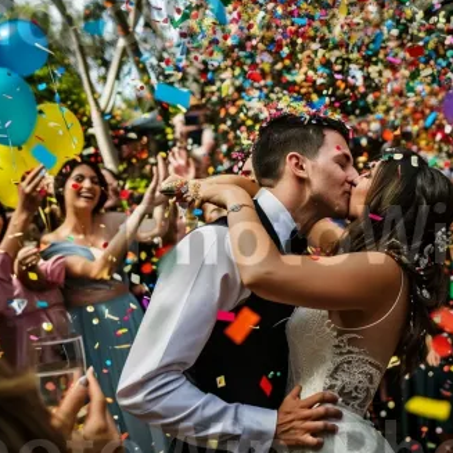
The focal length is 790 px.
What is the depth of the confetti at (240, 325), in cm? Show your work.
Opposite edges: (254, 311), (230, 339)
Actual span ≈ 9.7 cm
Span in pixels = sqrt((254 - 230)^2 + (339 - 311)^2) = 37 px
Distance = focal length * actual span / span in pixels = 790 * 9.7 / 37 = 207.1 cm
